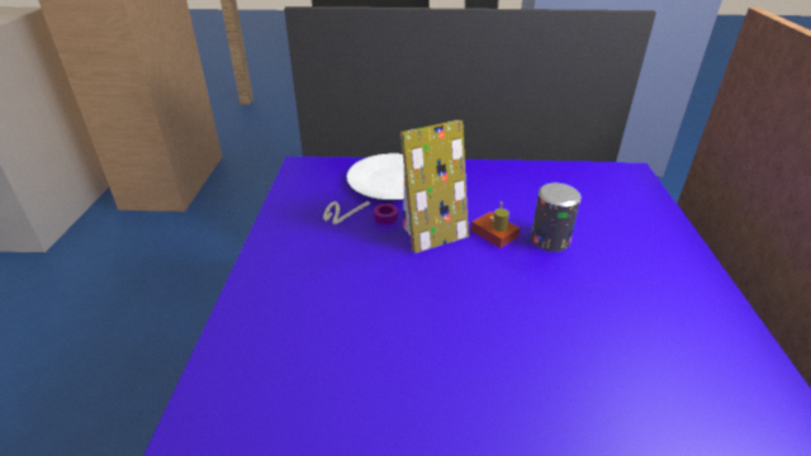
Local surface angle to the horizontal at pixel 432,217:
77 degrees
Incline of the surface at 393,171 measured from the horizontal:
3 degrees
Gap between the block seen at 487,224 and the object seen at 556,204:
2.1 centimeters
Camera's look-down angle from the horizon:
36 degrees
